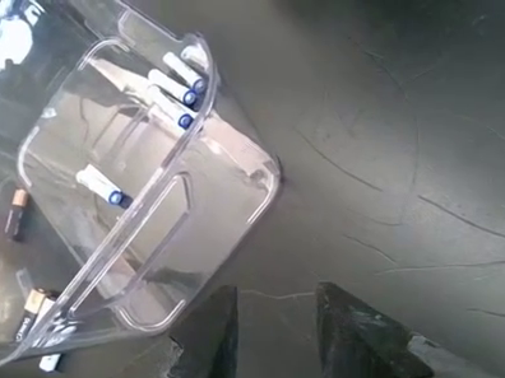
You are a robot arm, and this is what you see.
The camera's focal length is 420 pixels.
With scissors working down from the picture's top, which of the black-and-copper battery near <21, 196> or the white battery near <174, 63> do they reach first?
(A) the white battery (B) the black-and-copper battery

A

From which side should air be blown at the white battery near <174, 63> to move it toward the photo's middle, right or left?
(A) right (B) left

B

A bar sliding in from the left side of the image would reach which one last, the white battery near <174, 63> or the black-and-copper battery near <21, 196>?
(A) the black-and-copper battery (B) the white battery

B

